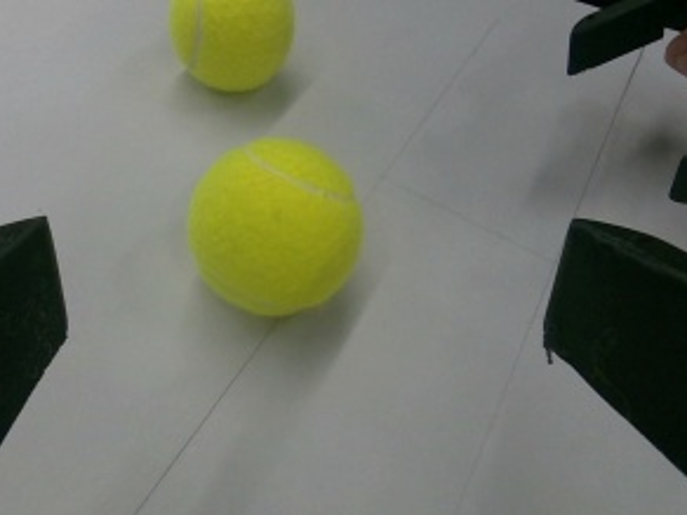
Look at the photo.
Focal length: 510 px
What's the z-distance of the tennis ball at x=274, y=205 from the camera, in inches? Roughly is fine. Return JSON.
=> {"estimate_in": 7}
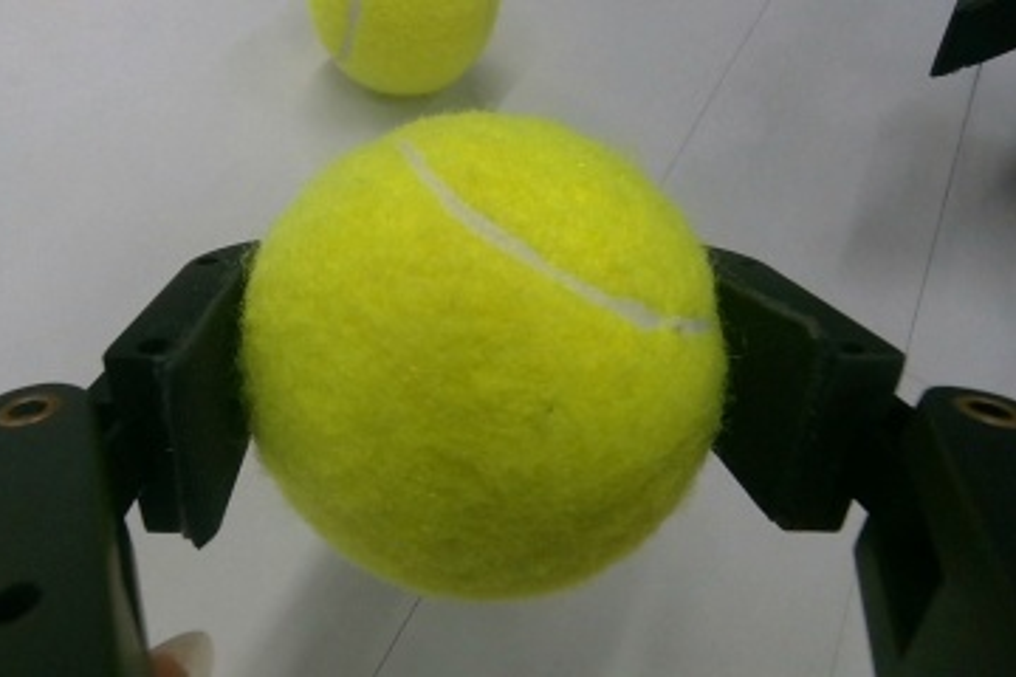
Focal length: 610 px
What's the z-distance of the tennis ball at x=481, y=356 from the camera, in inches? Roughly is fine. Return JSON.
=> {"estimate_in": 3}
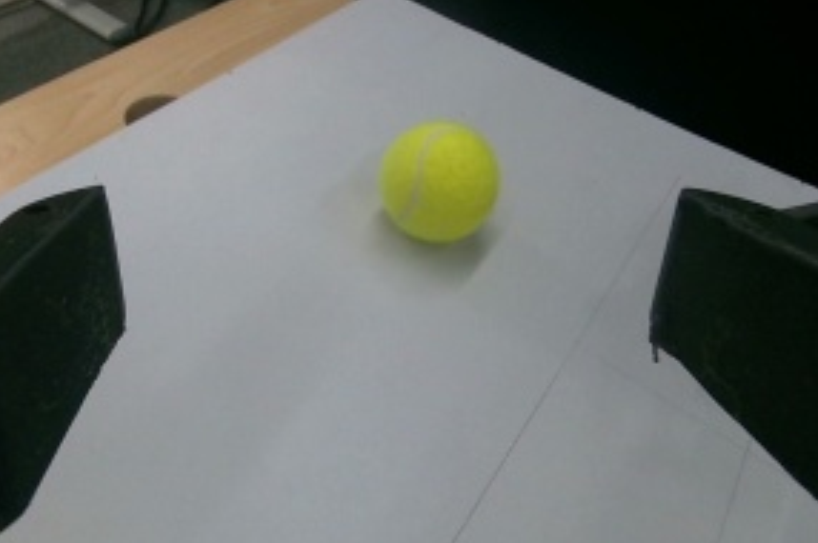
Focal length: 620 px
What's the z-distance of the tennis ball at x=439, y=175 from the camera, in inches? Roughly is fine. Return JSON.
=> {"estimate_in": 13}
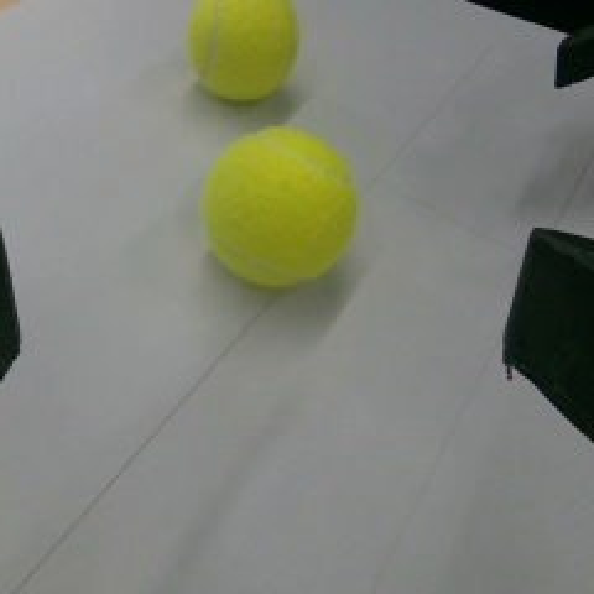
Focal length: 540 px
What's the z-distance of the tennis ball at x=280, y=201 from the camera, in inches? Roughly is fine. Return JSON.
=> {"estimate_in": 8}
